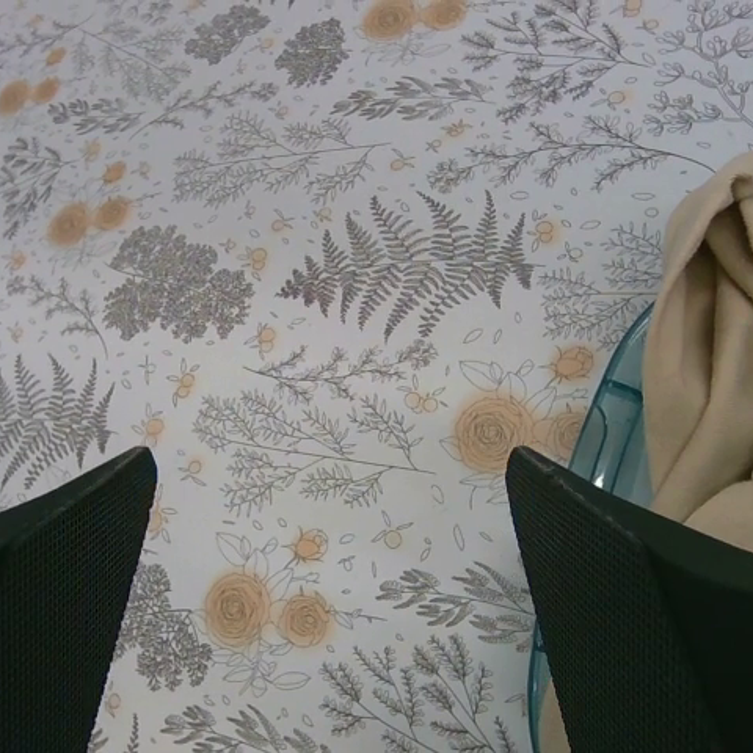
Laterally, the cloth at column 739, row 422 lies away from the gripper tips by 12.1 cm to the right.
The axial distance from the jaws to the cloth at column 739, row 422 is 2.7 cm.
